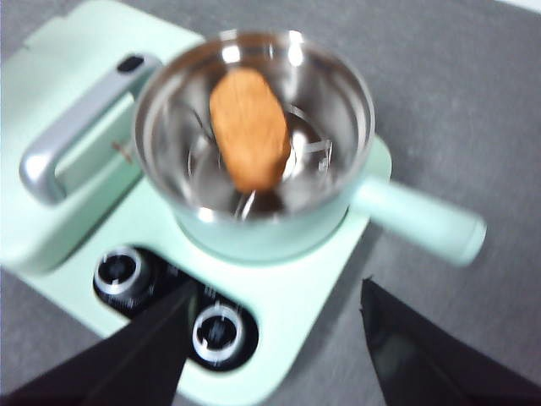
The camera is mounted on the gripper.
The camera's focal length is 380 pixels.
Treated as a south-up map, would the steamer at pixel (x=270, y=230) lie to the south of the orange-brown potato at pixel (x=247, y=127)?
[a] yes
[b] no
b
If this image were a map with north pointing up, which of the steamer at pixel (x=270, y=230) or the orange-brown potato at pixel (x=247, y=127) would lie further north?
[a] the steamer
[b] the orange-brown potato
b
